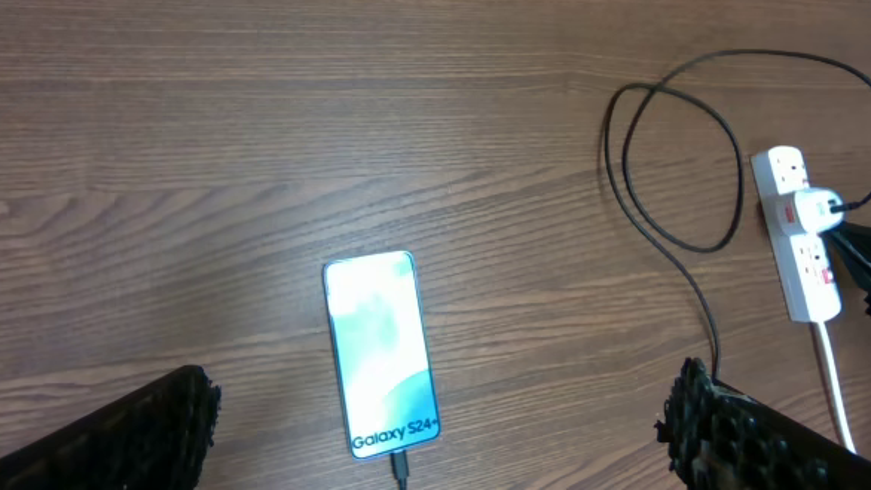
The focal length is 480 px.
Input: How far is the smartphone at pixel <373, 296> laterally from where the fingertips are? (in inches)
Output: left by 2.4
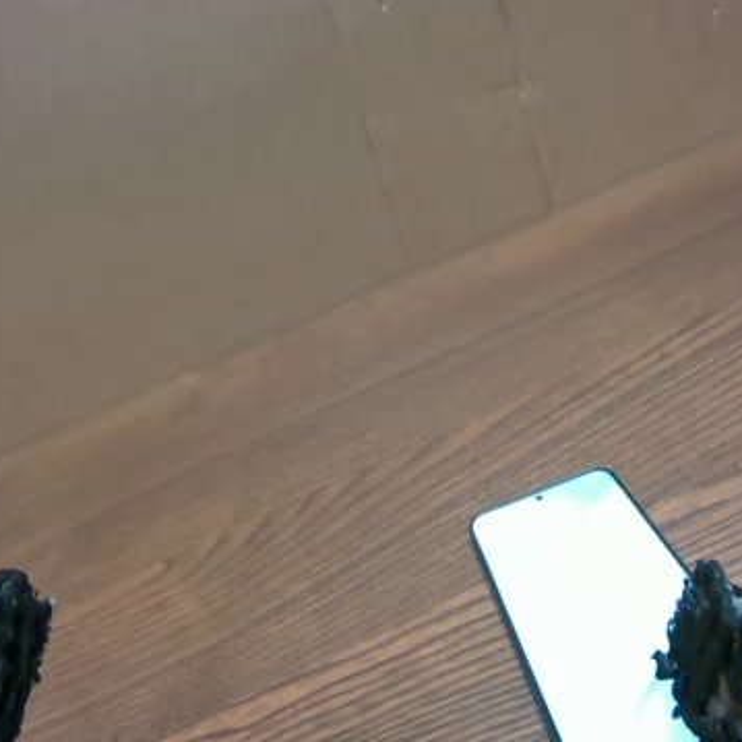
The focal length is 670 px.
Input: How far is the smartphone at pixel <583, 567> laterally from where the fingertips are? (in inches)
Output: right by 3.8
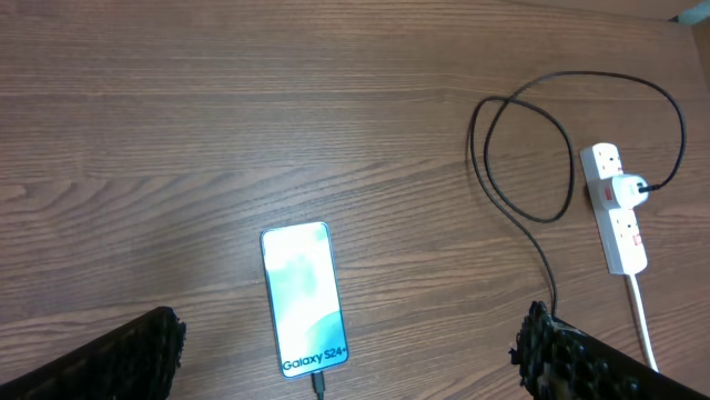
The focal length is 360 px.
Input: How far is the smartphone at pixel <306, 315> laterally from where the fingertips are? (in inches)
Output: left by 2.1
